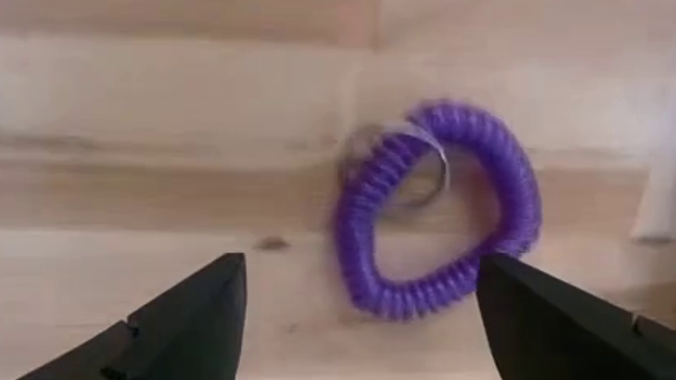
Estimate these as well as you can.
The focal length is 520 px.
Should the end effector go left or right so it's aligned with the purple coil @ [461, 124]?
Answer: right
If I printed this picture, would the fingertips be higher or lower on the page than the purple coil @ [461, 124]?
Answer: lower
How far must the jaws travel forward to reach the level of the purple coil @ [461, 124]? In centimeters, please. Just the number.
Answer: 2.6
